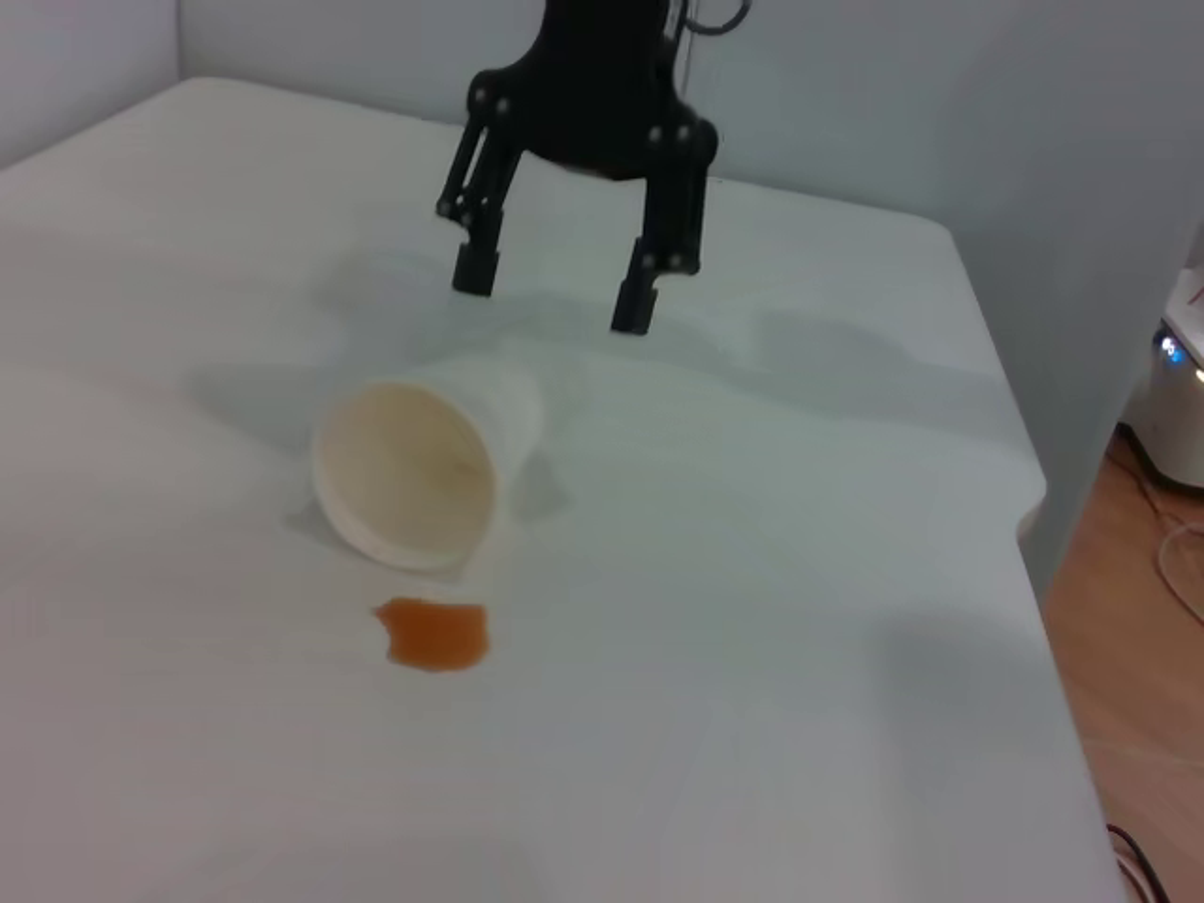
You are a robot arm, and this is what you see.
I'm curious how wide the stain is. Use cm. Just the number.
3.3

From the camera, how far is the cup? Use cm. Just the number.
41.2

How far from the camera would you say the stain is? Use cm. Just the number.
38.6

